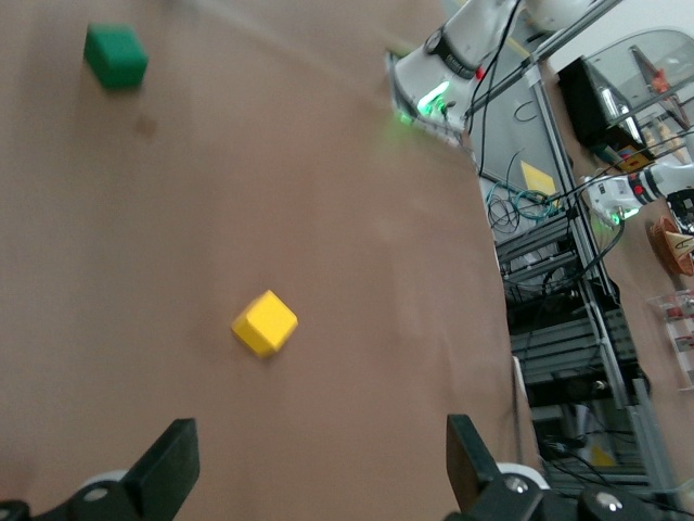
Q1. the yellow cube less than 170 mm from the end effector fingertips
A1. no

